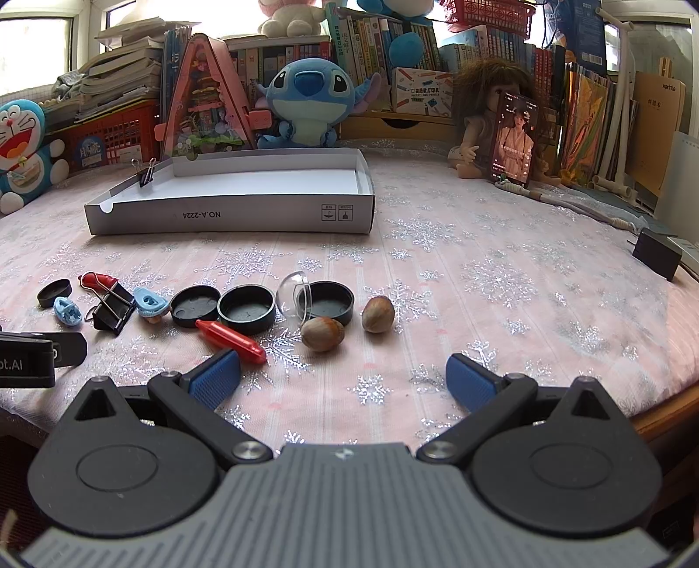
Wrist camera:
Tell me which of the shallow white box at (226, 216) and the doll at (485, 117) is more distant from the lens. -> the doll
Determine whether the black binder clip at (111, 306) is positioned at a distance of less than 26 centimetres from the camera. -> yes
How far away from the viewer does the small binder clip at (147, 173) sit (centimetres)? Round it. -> 37 centimetres
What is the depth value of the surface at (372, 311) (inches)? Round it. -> 7 inches
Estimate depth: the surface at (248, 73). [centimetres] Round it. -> 55 centimetres
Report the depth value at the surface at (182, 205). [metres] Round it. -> 0.26 metres
